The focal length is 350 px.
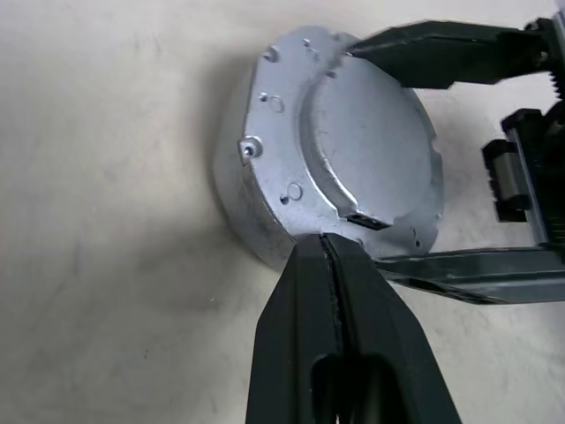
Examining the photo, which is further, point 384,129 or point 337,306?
point 384,129

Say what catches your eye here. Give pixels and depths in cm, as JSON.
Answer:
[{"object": "motor housing", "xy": [330, 159], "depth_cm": 10.4}]

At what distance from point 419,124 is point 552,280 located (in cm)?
6.9

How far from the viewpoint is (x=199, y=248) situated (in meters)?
0.117

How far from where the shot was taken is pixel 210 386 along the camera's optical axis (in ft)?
0.350

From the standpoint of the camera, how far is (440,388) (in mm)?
55

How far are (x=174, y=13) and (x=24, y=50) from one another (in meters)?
0.057

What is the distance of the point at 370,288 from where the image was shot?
0.069 meters

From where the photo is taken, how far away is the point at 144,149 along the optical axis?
0.118 m

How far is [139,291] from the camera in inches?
4.15

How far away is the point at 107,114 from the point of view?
0.116 metres

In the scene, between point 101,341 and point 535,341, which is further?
point 535,341

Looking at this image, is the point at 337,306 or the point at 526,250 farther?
the point at 526,250

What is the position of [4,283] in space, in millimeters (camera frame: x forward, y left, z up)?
(91, 74, -18)

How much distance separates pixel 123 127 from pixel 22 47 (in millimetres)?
39

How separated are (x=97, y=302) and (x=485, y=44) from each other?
0.521ft

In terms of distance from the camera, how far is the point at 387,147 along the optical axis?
121 millimetres

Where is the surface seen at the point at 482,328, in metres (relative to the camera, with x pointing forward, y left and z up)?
(0.177, -0.104, -0.059)
